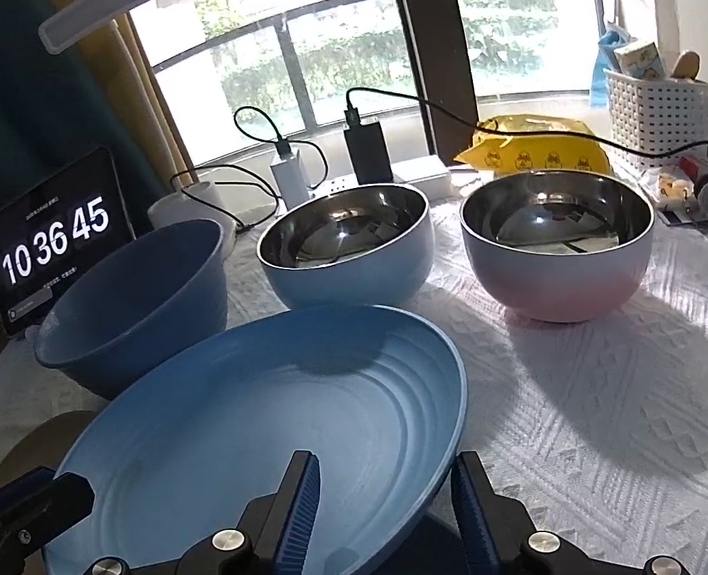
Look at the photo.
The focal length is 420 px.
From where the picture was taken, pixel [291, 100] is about 183.9 centimetres away.
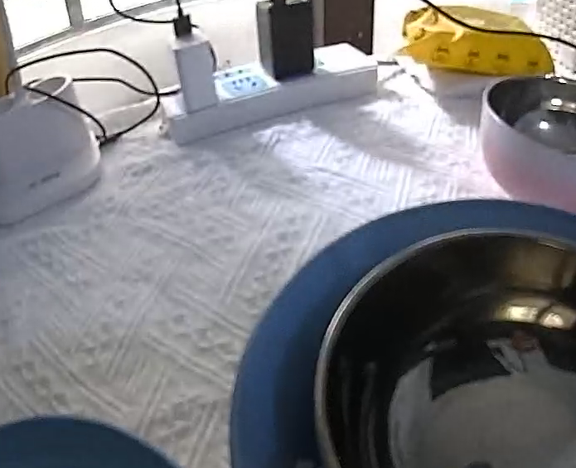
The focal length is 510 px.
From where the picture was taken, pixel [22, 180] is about 37.3 centimetres away.
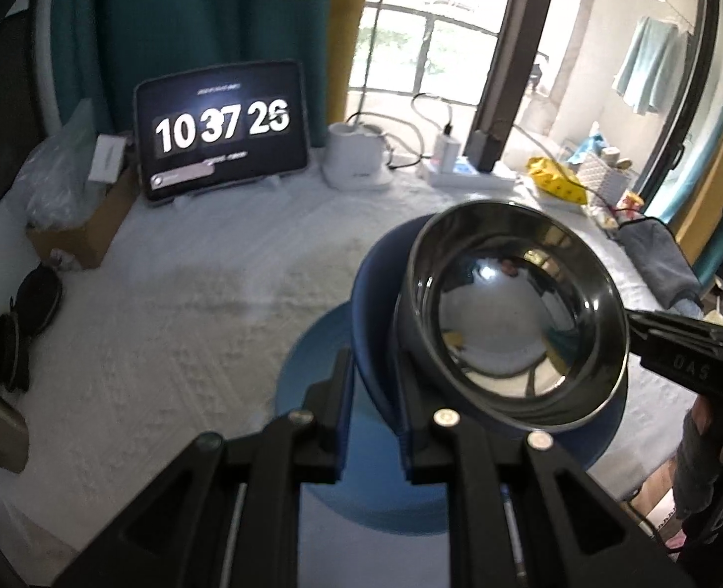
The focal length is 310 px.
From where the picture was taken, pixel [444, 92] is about 172.7 centimetres away.
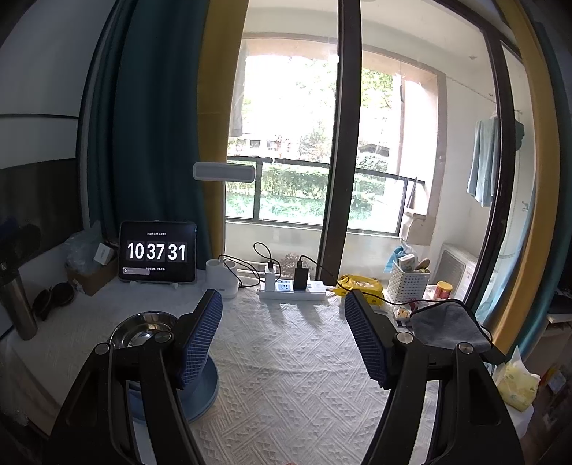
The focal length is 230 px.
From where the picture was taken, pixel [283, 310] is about 54.9 centimetres away.
